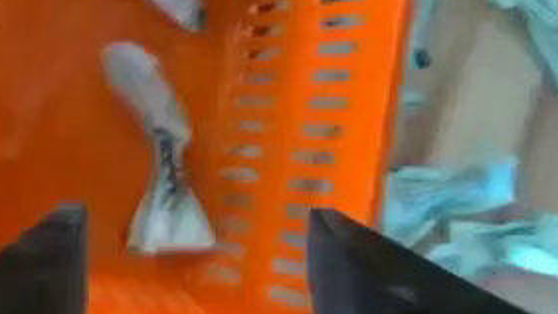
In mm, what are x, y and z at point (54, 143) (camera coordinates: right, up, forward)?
(-57, 3, 157)

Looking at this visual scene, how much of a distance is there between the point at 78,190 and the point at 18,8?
4.9 centimetres

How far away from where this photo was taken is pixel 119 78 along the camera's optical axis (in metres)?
0.165

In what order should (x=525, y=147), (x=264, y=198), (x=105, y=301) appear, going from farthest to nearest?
(x=525, y=147)
(x=264, y=198)
(x=105, y=301)

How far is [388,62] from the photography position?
0.514ft

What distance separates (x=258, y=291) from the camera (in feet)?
0.560

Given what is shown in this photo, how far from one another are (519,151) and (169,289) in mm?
153

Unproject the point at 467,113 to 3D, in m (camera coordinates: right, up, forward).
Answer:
(0.065, 0.016, 0.246)

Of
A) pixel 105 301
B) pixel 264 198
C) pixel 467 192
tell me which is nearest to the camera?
pixel 105 301

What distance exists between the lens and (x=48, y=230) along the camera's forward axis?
9.0cm

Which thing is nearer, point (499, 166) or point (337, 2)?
point (337, 2)

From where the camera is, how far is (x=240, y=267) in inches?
6.93

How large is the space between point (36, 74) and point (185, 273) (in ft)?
0.226

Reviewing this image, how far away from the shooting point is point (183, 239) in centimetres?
17.5

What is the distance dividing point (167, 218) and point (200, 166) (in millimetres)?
19

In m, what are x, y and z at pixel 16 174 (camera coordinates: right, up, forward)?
(-0.065, -0.005, 0.151)

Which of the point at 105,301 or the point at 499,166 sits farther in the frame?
the point at 499,166

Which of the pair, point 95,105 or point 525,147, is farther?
point 525,147

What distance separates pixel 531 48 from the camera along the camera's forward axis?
0.873ft

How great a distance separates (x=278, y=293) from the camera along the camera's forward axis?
0.166 m

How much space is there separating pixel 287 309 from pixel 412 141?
0.294 feet

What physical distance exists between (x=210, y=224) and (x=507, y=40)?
14.2 cm

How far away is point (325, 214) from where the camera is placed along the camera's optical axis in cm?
10.8
